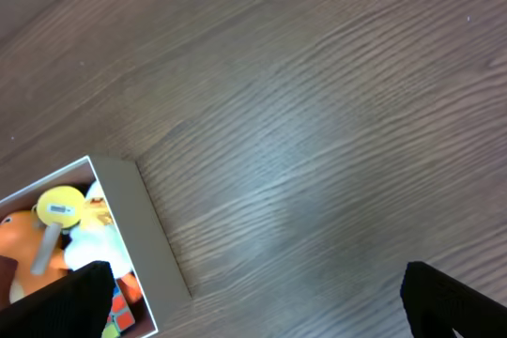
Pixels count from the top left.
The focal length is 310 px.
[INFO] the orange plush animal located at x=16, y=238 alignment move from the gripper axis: left by 28.1 centimeters, down by 15.3 centimeters
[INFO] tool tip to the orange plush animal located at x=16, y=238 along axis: 21.7 centimeters
